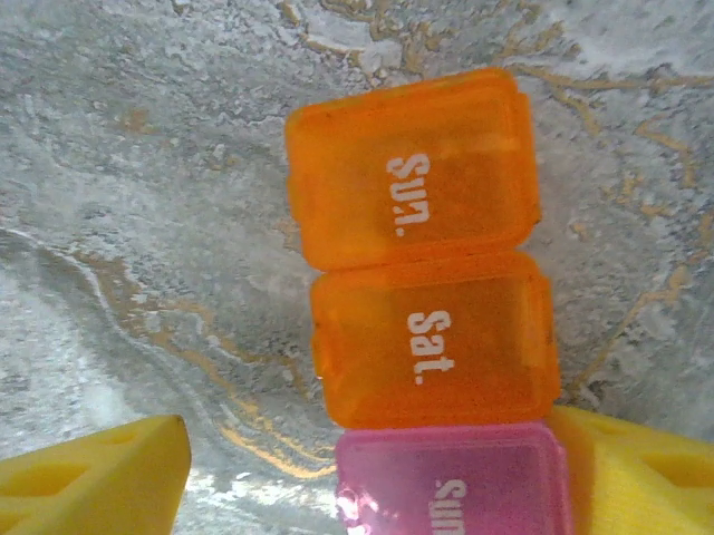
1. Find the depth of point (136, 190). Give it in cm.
about 10.7 cm
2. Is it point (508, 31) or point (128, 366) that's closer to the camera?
point (508, 31)
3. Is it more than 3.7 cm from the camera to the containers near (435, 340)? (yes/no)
yes
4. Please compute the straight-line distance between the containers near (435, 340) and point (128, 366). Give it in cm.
about 8.5 cm
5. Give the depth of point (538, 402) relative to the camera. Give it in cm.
about 7.2 cm
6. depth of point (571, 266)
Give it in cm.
about 8.9 cm
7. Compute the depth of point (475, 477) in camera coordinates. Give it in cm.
about 7.2 cm
